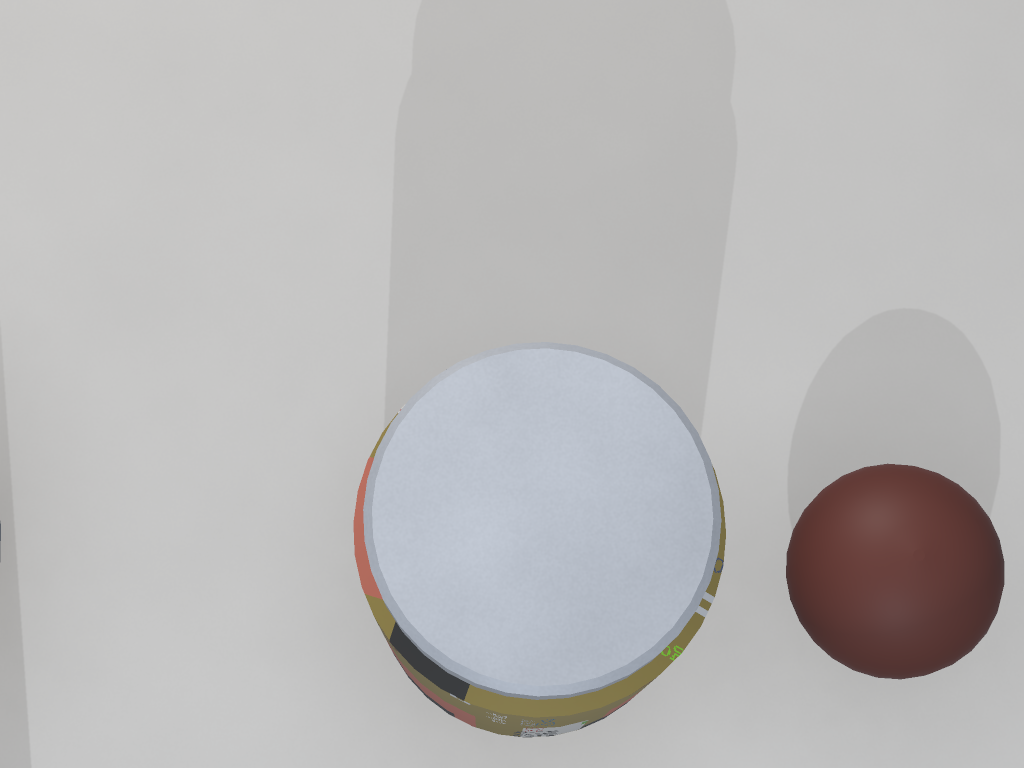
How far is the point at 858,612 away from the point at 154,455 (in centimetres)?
20.1

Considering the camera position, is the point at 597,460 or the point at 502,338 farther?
the point at 502,338

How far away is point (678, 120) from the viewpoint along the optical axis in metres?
0.542

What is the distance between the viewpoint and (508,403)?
1.307 ft

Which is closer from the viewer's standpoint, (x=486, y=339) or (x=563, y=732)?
(x=563, y=732)

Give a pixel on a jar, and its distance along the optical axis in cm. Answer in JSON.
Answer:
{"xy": [538, 537], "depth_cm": 39.1}

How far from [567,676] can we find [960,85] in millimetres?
254

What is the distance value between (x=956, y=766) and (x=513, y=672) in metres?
0.173

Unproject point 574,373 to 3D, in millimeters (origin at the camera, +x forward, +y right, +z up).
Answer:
(400, 14, 2)

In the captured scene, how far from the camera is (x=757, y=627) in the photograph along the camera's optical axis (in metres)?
0.507

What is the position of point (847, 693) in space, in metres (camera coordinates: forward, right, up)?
(0.503, 0.093, -0.086)

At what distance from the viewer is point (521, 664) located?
0.385 meters

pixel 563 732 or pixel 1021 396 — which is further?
pixel 1021 396

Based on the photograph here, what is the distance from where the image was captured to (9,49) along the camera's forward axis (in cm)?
54.4

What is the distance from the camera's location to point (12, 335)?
0.524m

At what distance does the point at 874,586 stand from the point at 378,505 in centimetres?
13.8

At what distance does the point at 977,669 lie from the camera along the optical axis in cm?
50.5

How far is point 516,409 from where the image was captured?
1.306ft
